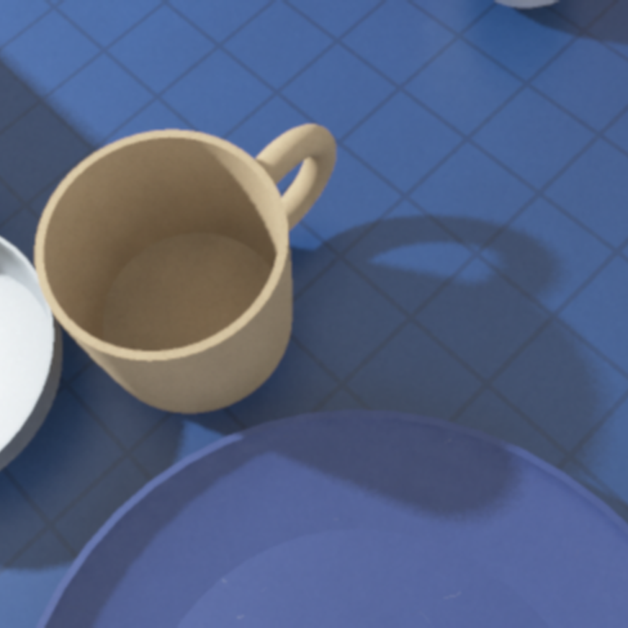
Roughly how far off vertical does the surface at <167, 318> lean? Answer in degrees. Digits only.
90
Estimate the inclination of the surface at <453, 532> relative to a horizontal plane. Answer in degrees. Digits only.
11
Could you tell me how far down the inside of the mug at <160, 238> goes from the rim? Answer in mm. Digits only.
58
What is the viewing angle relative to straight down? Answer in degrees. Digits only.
22
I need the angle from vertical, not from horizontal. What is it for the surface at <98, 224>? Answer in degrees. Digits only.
2
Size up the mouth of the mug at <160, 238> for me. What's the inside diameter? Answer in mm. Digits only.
67
